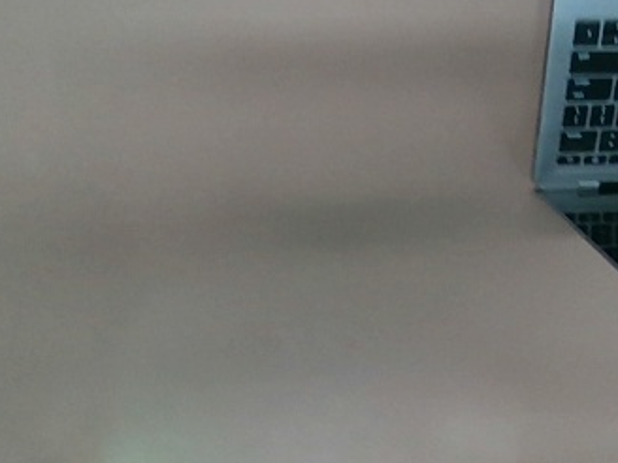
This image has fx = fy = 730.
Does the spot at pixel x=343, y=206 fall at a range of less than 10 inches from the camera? No.
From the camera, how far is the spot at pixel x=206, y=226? About 20.5 inches.
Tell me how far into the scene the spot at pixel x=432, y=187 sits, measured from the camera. 20.1 inches.
